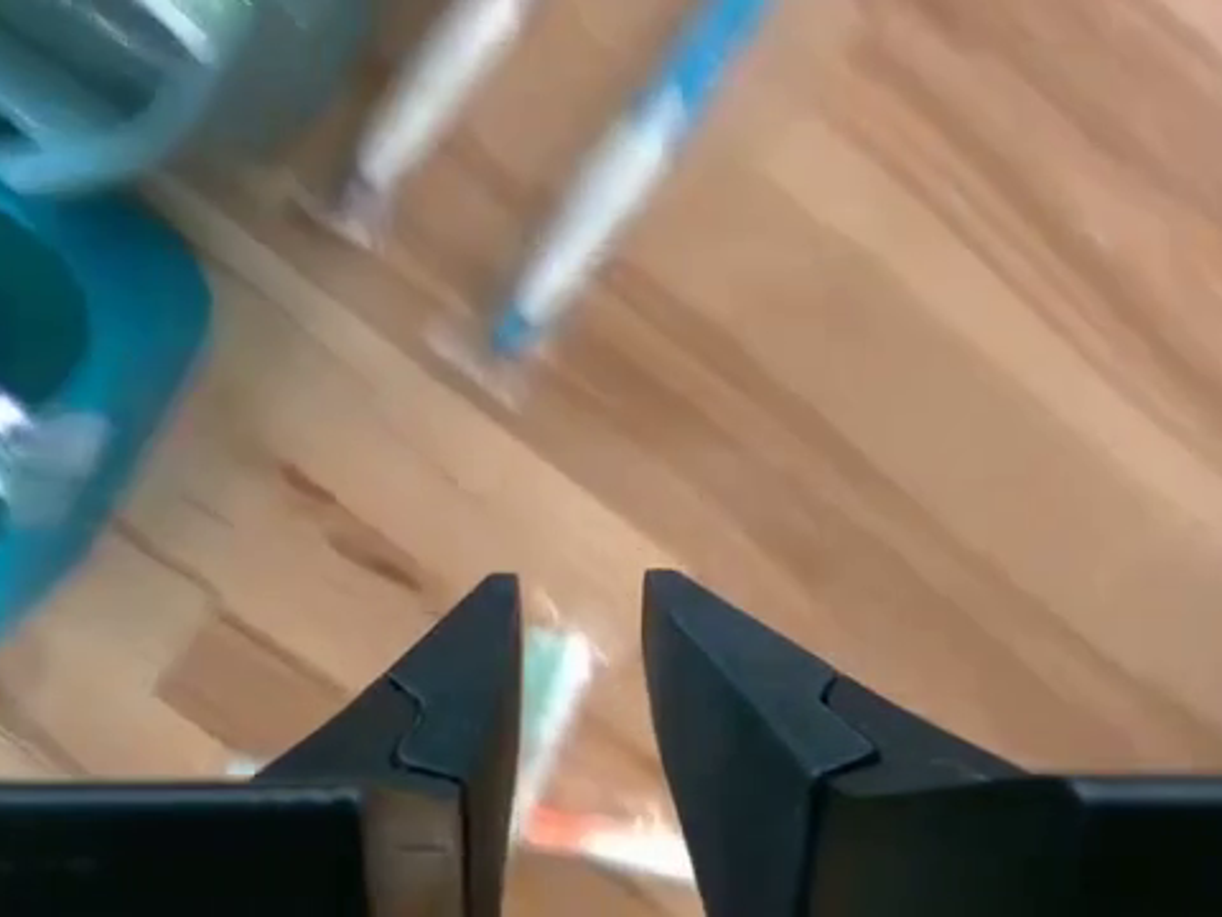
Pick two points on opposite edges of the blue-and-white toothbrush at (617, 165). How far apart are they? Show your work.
True span ≈ 1.5 cm
Opposite edges: (598, 151), (651, 190)
Span in pixels = √((651 − 598)² + (190 − 151)²) = 66 px
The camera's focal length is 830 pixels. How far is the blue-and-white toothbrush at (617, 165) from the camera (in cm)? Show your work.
Depth = focal length × true span / span in pixels = 830 × 1.5 / 66 = 18.9 cm
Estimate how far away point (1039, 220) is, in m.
0.18
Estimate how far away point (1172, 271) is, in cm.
18.3
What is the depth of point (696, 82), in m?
0.18
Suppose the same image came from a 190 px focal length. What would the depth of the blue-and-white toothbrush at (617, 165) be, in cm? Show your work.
Depth = focal length × true span / span in pixels = 190 × 1.5 / 66 = 4.3 cm
